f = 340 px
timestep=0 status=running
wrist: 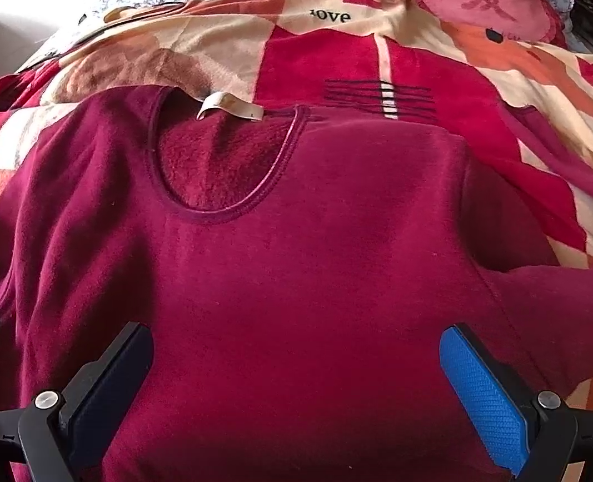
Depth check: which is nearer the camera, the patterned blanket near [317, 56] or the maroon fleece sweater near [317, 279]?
the maroon fleece sweater

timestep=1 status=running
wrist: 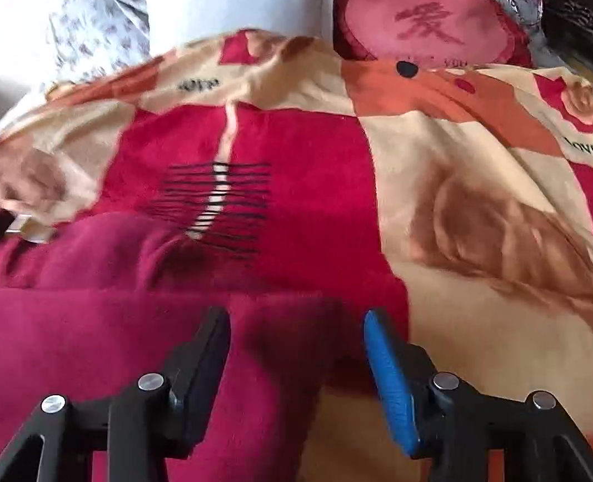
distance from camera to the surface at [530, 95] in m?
0.370 m

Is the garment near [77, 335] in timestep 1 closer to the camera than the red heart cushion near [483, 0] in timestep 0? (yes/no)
yes

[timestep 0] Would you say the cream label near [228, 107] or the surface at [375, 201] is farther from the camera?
the cream label near [228, 107]

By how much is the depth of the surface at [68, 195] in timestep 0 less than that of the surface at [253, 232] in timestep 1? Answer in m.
0.062 m

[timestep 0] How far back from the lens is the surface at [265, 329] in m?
0.164 m

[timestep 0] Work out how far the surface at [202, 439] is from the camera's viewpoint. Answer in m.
0.132 m

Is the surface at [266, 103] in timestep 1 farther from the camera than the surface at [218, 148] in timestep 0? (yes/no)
yes

